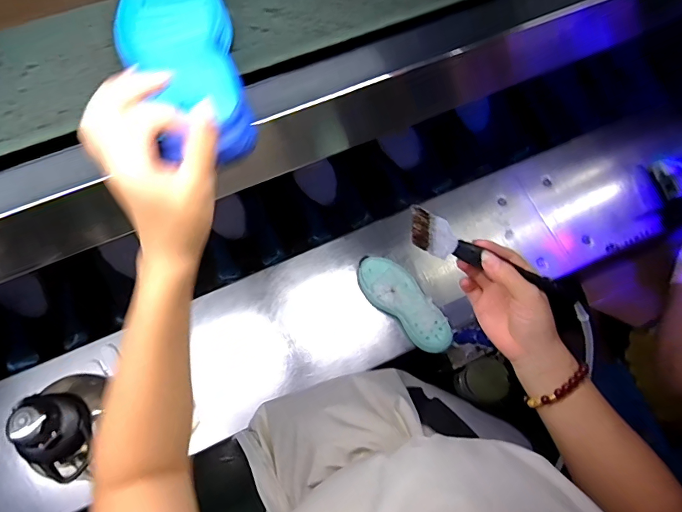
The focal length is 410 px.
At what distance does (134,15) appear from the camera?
370mm

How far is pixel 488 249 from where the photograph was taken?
38.6 centimetres

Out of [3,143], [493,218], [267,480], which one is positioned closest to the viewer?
[3,143]

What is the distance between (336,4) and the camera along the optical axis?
402mm

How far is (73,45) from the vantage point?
1.247 ft

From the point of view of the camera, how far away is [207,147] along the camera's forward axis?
0.269 metres

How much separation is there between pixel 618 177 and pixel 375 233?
525 mm

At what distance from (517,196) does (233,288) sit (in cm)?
56.4

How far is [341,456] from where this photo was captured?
1.514ft

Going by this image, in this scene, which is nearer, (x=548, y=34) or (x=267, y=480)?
(x=267, y=480)

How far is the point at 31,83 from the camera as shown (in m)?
0.365

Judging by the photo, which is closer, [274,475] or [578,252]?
[274,475]

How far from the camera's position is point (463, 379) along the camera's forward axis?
74.9 centimetres

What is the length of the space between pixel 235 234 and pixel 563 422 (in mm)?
605

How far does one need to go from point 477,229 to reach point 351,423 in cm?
44.7

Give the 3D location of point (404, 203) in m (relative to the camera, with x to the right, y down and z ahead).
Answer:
(0.126, -0.104, 0.816)

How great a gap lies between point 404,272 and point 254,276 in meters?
0.267

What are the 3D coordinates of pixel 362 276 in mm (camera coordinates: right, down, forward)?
(37, 35, 707)

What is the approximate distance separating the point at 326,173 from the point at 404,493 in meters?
0.626

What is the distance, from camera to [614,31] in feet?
2.727

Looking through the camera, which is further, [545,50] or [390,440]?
[545,50]

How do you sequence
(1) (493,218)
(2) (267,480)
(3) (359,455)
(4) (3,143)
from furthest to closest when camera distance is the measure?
(1) (493,218), (2) (267,480), (3) (359,455), (4) (3,143)

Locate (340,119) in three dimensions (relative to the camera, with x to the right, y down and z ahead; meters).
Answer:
(-0.002, -0.253, 0.772)
